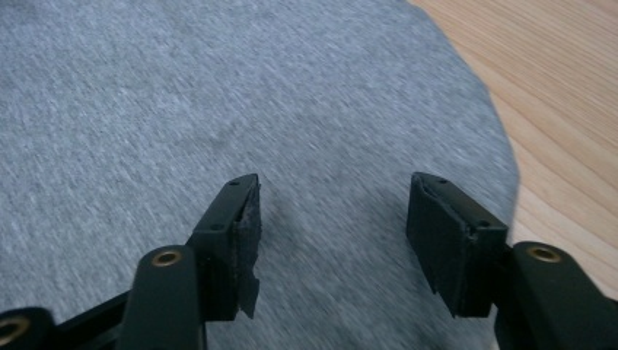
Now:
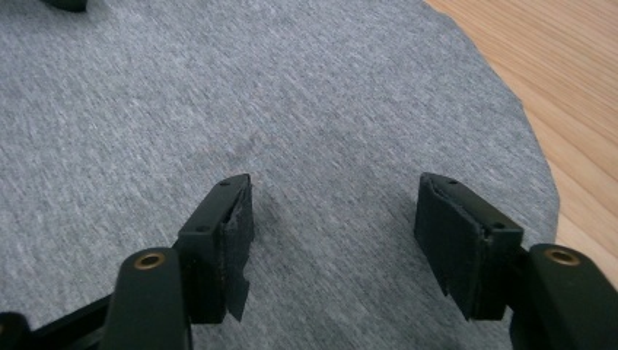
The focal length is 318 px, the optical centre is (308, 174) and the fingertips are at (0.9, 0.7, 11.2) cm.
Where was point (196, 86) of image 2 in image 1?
[180, 75]
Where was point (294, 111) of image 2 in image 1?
[274, 97]
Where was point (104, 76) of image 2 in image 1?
[92, 66]
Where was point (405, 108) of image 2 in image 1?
[379, 94]
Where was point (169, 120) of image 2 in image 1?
[156, 107]
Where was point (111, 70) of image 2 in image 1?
[98, 60]
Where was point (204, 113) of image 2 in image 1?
[189, 100]
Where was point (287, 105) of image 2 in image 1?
[267, 92]
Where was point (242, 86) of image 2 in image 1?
[224, 75]
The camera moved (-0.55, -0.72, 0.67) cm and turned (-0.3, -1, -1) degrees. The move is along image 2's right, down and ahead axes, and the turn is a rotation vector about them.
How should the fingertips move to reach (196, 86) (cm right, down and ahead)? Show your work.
In image 1: (180, 75)
Lens distortion: small
Corrected for the turn = (180, 75) rotated by (0.3, 1, 1) degrees = (188, 72)
Shift in y = 72 - 86 = -14 px
Pixels from centre = 72 - 174 = -102 px
Depth = (focal length × move down - pixels from centre × move ahead) / shift = (318 × (-0.72) - (-102) × 0.67) / (-14) = (-228.96 - (-68.34)) / (-14) = -160.62 / (-14) = 11.5 cm
Right of the camera = (x - centre x) × depth / focal length = (196 - 308) × 11.5 / 318 = -4.1 cm
Down from the camera = (y - centre y) × depth / focal length = (86 - 174) × 11.5 / 318 = -3.2 cm
Offset = (right, down, depth) - fingertips = (-4.1, -3.2, 11.5) - (0.9, 0.7, 11.2) = (-5.0, -3.9, 0.3) cm
If I closed now, would that point be between the fingertips? no
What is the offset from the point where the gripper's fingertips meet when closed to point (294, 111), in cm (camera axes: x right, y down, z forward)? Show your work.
In image 1: (274, 97)
Lens distortion: small
Corrected for the turn = (274, 97) rotated by (0.3, 1, 1) degrees = (281, 95)
Shift in y = 95 - 111 = -16 px
Pixels from centre = 95 - 174 = -79 px
Depth = (focal length × move down - pixels from centre × move ahead) / shift = (318 × (-0.72) - (-79) × 0.67) / (-16) = (-228.96 - (-52.93)) / (-16) = -176.03 / (-16) = 11.0 cm
Right of the camera = (x - centre x) × depth / focal length = (294 - 308) × 11.0 / 318 = -0.5 cm
Down from the camera = (y - centre y) × depth / focal length = (111 - 174) × 11.0 / 318 = -2.2 cm
Offset = (right, down, depth) - fingertips = (-0.5, -2.2, 11.0) - (0.9, 0.7, 11.2) = (-1.4, -2.9, -0.2) cm
If I closed now, would that point be between the fingertips? no
